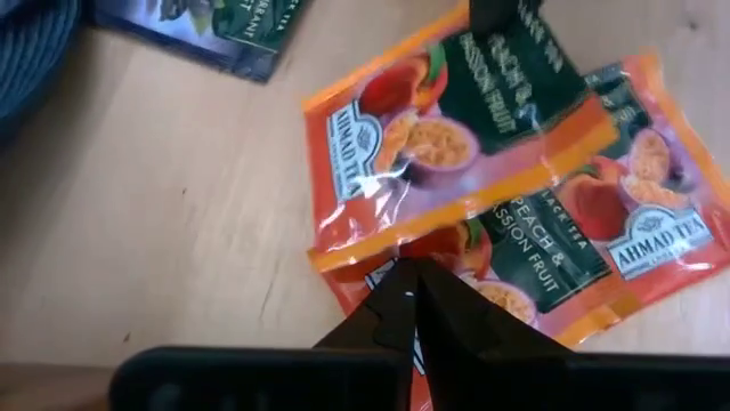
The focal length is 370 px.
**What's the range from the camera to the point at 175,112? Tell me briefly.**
Measured from the camera, the point at 175,112 is 12.8 centimeters away.

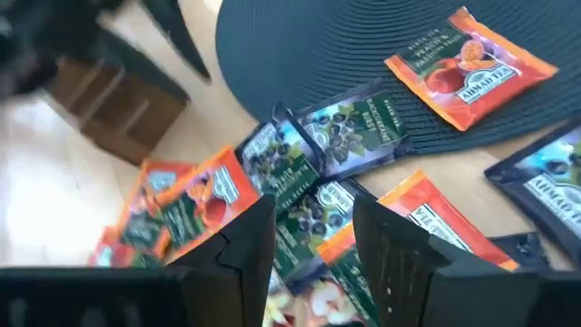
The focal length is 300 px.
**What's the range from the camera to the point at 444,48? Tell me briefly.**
Measured from the camera, the point at 444,48 is 20.5 centimeters away.

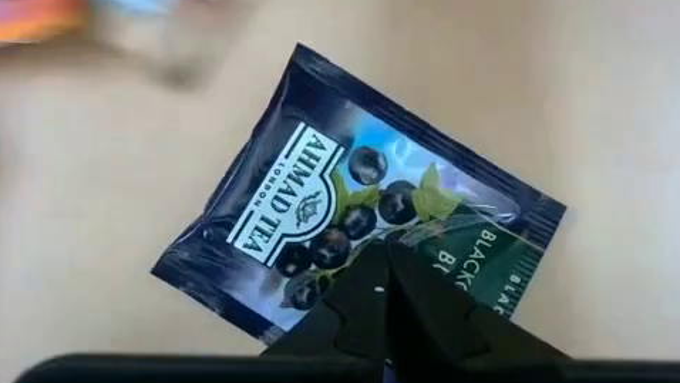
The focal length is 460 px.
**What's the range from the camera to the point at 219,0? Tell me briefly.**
Measured from the camera, the point at 219,0 is 10.7 centimeters away.

